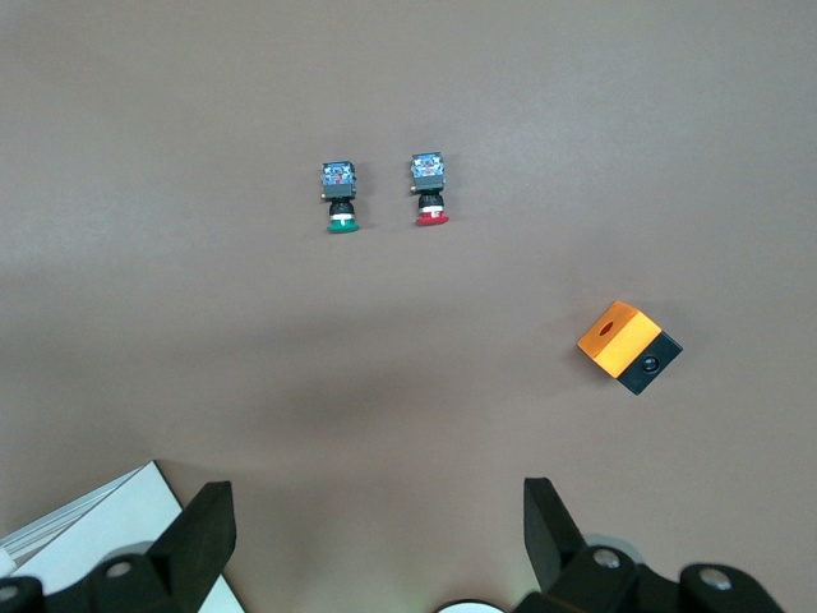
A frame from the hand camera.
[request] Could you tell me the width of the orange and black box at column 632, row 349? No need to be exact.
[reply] 0.09 m.
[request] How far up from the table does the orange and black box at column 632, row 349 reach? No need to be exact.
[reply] 0.08 m.
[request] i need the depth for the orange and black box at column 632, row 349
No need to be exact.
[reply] 0.53 m.
